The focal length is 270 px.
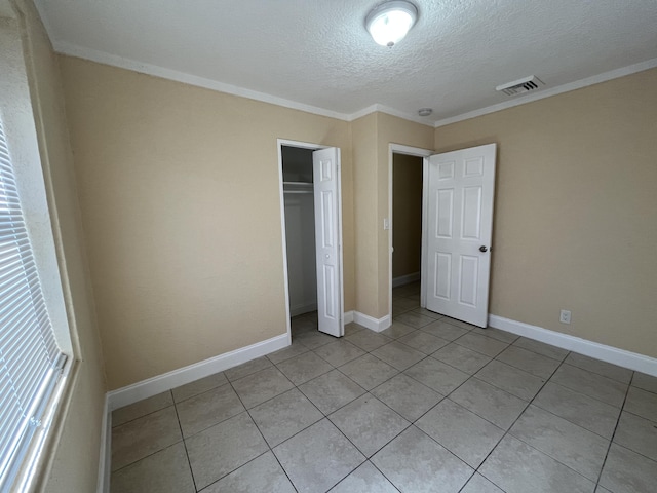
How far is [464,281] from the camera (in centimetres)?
323

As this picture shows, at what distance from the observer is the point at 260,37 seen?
167 centimetres

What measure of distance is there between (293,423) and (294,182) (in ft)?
8.37

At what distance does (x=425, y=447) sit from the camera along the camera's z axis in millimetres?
1619

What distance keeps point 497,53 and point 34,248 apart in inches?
116

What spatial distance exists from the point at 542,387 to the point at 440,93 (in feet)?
8.86

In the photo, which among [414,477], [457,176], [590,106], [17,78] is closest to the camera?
[17,78]

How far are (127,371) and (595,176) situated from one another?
166 inches

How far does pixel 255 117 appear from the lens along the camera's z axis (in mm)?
2428

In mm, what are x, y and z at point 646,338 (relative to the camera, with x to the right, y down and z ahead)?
(2651, 766, 2215)

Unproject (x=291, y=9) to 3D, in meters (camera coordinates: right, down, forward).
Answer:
(-0.20, -1.28, 1.44)

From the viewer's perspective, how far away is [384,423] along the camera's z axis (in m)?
1.80

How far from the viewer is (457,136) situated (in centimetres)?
326

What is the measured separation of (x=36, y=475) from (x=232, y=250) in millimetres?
1766

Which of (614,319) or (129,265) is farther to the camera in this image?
(614,319)

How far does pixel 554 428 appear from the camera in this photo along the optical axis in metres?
1.72

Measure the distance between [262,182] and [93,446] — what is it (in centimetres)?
207

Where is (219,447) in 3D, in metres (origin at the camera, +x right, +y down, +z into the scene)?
(-0.68, 1.26, 1.66)

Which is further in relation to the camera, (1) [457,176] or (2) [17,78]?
(1) [457,176]

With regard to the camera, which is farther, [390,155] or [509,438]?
[390,155]

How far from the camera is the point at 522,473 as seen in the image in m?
1.44

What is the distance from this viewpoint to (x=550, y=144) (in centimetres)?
258

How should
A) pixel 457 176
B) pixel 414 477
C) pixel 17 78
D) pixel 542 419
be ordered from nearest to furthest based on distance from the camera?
pixel 17 78 < pixel 414 477 < pixel 542 419 < pixel 457 176
